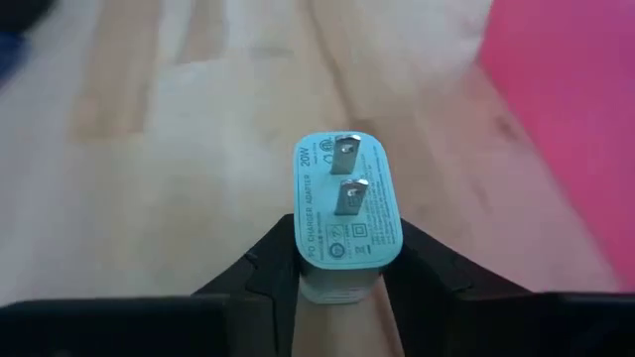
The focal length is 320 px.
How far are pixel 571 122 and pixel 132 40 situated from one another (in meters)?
0.237

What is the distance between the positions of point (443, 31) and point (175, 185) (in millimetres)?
177

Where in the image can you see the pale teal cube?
(346,214)

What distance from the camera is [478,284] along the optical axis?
0.062 m

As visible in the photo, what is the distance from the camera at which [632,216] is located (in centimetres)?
10.7

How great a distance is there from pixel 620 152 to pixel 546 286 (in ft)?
0.169

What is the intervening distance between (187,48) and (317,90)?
0.089 m

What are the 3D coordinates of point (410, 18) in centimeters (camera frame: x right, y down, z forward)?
(6.1, -10.1, 20.5)

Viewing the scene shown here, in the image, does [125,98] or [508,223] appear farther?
[125,98]

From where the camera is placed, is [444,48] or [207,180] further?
[444,48]

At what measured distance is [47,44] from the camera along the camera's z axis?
0.202 meters

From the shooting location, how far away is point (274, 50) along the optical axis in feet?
0.630

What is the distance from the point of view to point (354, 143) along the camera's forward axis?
0.083m

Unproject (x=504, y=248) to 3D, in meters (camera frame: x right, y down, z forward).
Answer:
(0.073, 0.028, 0.123)

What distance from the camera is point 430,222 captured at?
130mm

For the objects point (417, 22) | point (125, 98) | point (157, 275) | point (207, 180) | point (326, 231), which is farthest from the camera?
point (417, 22)

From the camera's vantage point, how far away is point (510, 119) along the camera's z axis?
0.157 m

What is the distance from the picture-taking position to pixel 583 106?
0.378 feet
